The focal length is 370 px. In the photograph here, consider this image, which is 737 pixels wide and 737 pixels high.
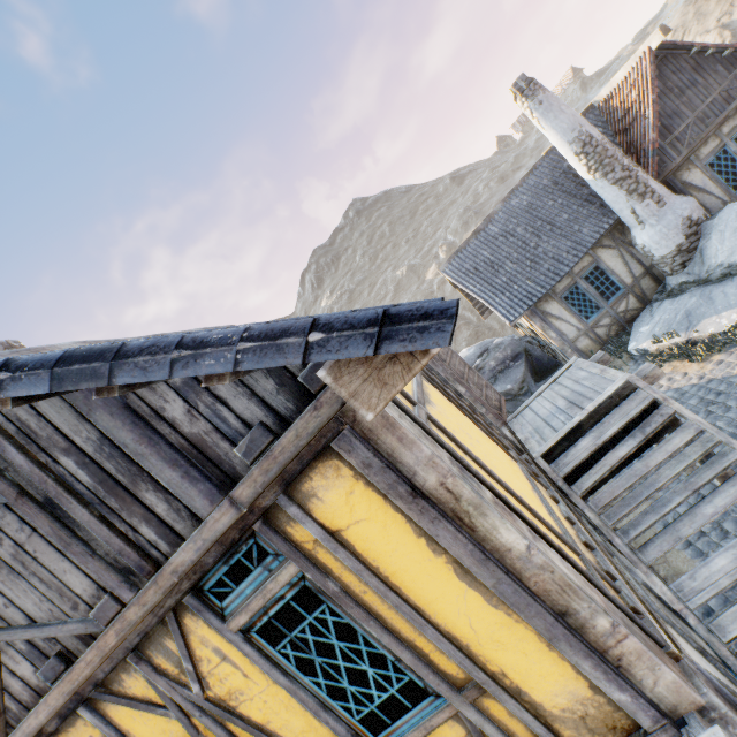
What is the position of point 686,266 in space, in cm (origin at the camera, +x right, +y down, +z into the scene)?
(924, -296, 1070)

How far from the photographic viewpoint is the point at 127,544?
2.21 m

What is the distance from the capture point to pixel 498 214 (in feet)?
46.0

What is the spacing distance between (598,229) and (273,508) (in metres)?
13.3

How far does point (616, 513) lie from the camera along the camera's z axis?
15.1 ft

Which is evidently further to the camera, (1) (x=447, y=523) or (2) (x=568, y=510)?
(2) (x=568, y=510)

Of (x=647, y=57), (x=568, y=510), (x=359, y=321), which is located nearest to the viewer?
(x=359, y=321)

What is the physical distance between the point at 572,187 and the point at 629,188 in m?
2.35

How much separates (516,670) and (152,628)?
98.1 inches

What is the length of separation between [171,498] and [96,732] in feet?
8.04

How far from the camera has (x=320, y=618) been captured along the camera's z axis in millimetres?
2480

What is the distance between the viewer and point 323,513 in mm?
2342

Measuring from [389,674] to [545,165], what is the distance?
623 inches

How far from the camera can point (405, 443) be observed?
223cm

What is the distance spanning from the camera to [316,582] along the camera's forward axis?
2395 mm

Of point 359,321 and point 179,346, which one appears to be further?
point 179,346

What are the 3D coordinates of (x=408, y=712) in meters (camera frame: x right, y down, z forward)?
(0.27, 2.36, 2.53)

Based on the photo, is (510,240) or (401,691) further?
(510,240)

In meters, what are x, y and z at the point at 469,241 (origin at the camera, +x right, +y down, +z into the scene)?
(3.92, -4.94, 14.32)

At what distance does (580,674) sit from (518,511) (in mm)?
1023

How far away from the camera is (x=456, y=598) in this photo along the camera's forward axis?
2338 mm

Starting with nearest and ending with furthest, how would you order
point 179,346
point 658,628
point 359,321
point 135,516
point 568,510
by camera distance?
1. point 359,321
2. point 179,346
3. point 135,516
4. point 658,628
5. point 568,510

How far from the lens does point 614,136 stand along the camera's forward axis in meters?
12.3
